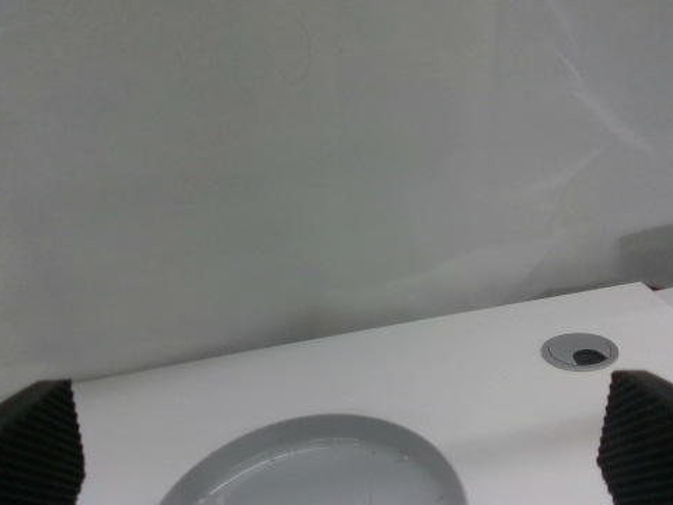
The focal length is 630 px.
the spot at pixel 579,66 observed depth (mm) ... 605
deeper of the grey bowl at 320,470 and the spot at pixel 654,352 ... spot at pixel 654,352
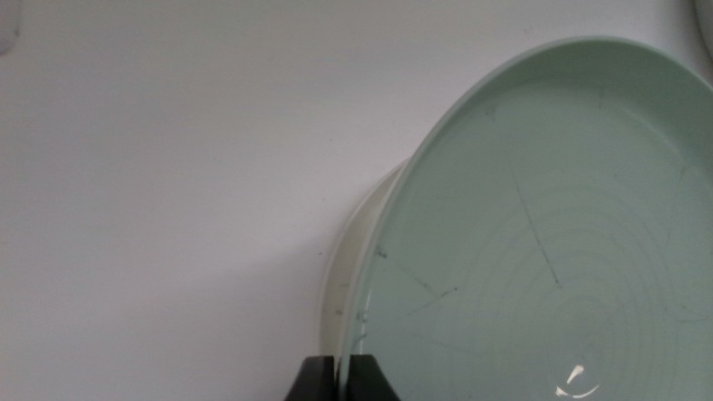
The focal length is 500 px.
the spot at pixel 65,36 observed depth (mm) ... 203
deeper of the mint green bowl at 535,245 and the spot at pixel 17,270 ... spot at pixel 17,270
